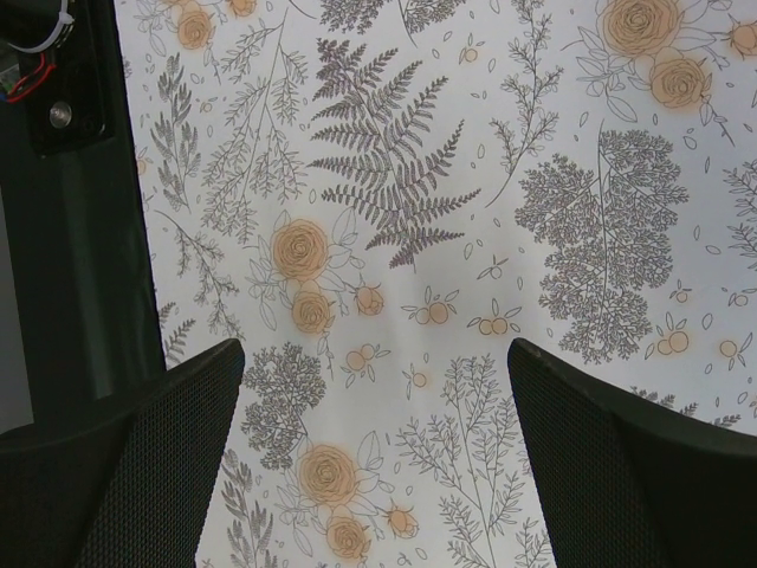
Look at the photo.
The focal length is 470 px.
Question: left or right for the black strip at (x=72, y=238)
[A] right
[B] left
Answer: B

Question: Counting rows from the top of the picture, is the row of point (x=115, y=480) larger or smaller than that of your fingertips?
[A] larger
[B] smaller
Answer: A

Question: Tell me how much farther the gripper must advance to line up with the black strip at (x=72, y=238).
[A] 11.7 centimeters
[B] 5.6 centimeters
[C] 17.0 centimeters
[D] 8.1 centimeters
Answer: C

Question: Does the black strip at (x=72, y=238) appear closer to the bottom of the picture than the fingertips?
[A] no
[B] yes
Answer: A

